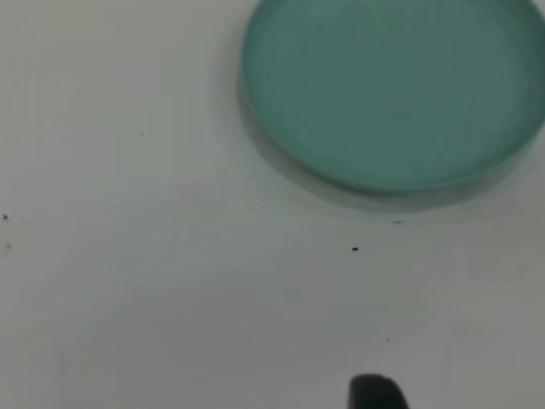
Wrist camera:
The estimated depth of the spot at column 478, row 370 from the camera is 43.8 centimeters.
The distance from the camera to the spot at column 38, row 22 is 56.0 centimeters.
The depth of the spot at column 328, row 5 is 56.0 centimeters.
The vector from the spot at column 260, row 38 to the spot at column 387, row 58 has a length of 8.5 centimeters.
